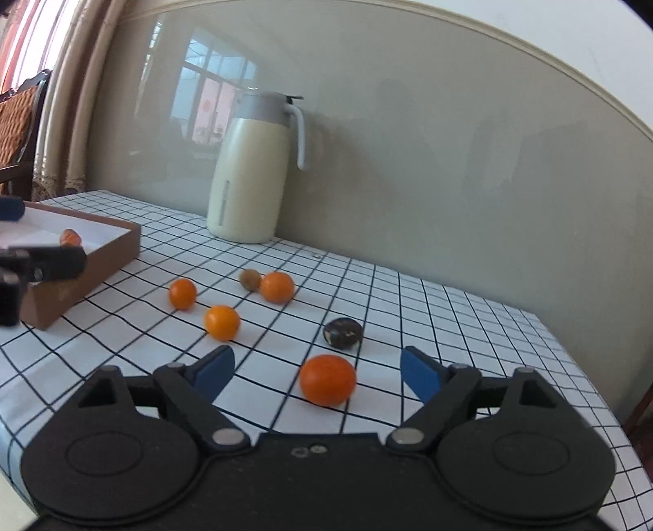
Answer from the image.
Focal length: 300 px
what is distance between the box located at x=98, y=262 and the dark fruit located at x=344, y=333 282 millimetres
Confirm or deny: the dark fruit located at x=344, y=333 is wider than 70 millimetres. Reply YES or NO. NO
